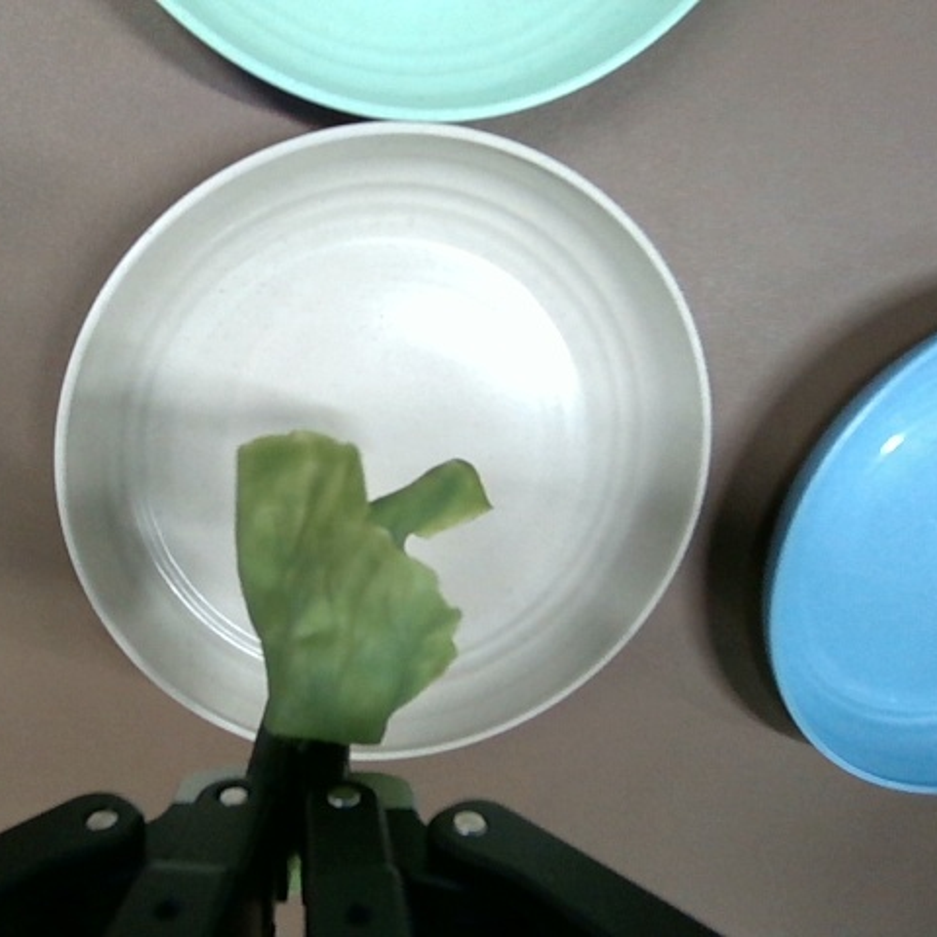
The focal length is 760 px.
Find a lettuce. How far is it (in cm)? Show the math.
Pixel: (352, 615)
Endpoints: (314, 738), (364, 477)
Size in pixels = √((364 − 314)² + (738 − 477)²) = 266 px
Real size ≈ 5.2 cm
Distance from the camera = focal length × real size ÷ size in pixels = 760 × 5.2 ÷ 266 = 14.9 cm
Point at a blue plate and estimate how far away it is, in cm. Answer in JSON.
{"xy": [871, 565], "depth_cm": 27.8}
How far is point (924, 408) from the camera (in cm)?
26.0
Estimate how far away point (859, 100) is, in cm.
23.3
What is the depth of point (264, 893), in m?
0.114
